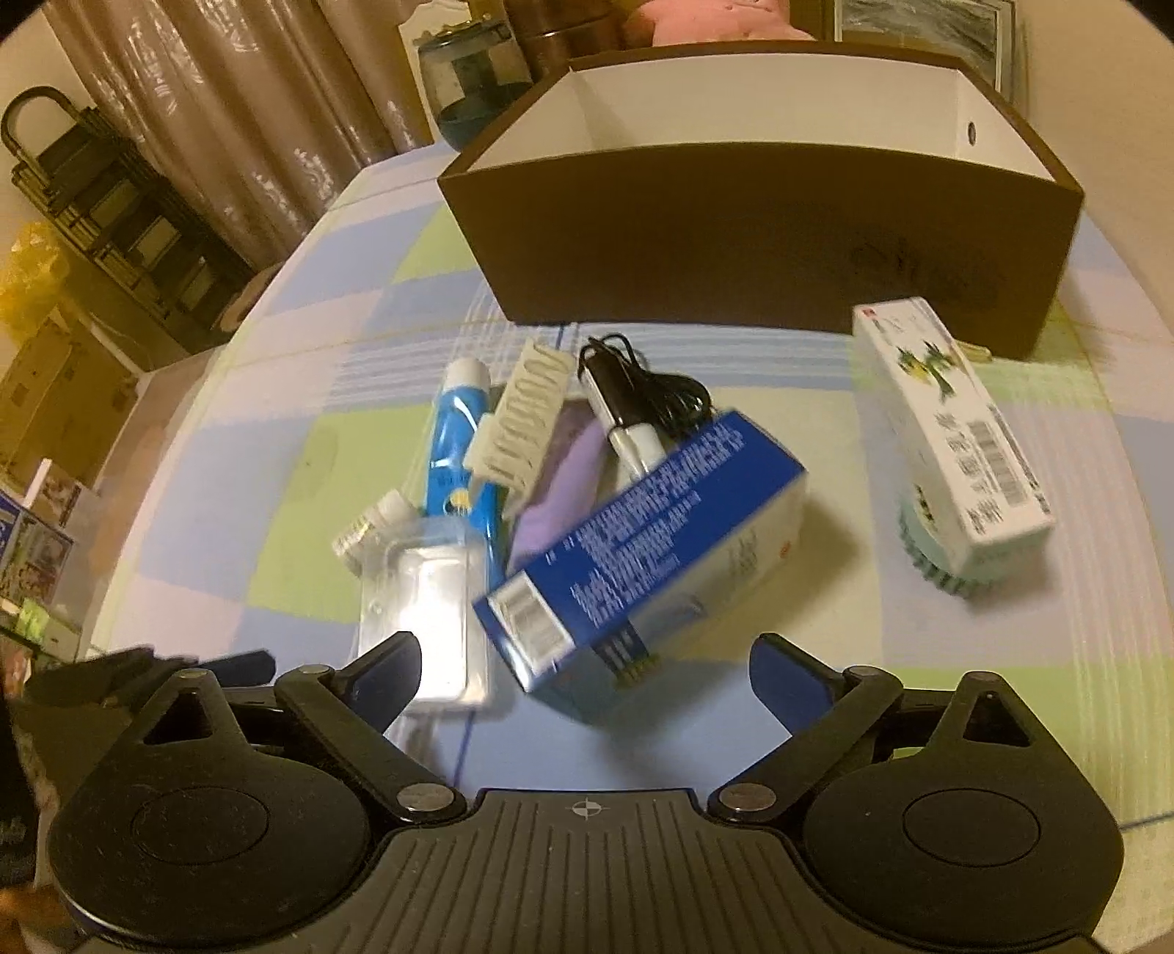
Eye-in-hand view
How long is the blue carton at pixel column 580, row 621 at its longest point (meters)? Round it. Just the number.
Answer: 0.12
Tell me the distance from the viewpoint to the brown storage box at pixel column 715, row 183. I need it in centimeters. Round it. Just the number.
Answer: 22
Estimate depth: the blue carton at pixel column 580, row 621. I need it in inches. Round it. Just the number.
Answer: 7
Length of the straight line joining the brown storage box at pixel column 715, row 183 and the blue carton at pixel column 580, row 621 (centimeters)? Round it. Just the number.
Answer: 20
